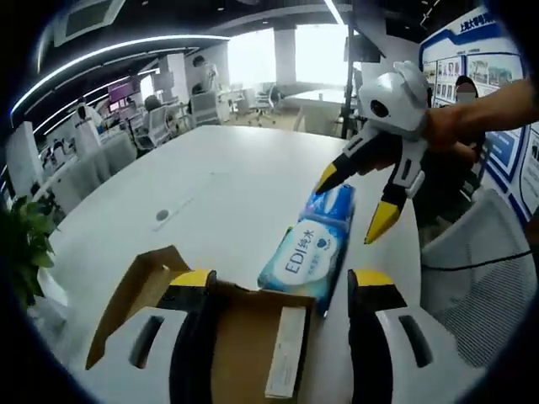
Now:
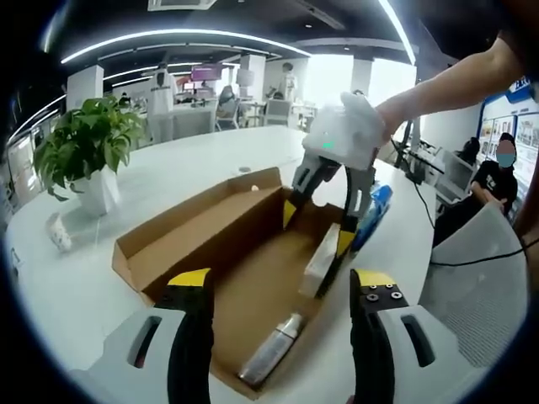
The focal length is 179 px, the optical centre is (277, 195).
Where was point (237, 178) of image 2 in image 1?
[146, 254]
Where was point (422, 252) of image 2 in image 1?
[409, 263]
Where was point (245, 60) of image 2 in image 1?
[163, 62]
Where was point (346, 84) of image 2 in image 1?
[271, 58]
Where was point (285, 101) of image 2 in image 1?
[209, 92]
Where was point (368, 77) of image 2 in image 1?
[293, 45]
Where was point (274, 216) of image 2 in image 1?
hidden
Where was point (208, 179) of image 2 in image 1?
[127, 246]
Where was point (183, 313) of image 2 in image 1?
on the gripper
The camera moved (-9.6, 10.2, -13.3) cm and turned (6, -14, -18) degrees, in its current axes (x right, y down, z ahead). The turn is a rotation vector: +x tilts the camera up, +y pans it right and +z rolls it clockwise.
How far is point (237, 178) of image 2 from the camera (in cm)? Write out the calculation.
Same point in image 1: (146, 254)
Lens distortion: too large to triangulate
Depth ≈ 40.5 cm
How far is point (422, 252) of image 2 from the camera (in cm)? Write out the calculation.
Same point in image 1: (409, 263)
Lens distortion: too large to triangulate
Depth ≈ 30.7 cm
